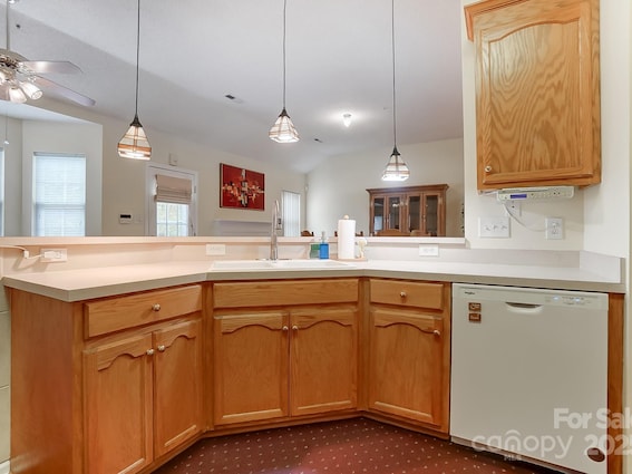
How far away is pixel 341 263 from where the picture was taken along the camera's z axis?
189 centimetres

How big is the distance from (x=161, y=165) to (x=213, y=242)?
10.2ft

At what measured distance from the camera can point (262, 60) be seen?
10.5ft

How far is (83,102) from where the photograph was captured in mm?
2504

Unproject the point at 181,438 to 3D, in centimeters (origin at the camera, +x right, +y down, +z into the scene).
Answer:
(-59, 88, 141)

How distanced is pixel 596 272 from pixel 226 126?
4.60 metres

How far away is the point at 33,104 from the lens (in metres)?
3.46

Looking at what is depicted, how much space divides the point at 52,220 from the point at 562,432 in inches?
205

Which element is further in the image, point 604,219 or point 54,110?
point 54,110

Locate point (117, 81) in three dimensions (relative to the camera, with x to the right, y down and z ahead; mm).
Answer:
(-2150, -1678, 3474)

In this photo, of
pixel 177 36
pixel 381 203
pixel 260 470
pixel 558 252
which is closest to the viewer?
pixel 260 470

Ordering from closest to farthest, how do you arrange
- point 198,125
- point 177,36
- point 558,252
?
point 558,252, point 177,36, point 198,125

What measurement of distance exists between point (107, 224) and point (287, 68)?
2.88 m

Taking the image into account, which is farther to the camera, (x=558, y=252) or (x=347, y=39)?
(x=347, y=39)

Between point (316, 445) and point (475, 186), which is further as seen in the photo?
point (475, 186)

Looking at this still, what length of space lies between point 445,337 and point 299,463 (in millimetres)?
862

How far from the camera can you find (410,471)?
54.3 inches

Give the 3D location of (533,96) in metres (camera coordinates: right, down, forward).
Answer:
(1.01, -0.66, 1.52)

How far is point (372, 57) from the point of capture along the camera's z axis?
312 cm

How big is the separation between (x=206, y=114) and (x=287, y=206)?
9.62 feet

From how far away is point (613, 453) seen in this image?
125cm

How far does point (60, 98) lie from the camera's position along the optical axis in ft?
11.8

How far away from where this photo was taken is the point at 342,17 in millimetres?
2510
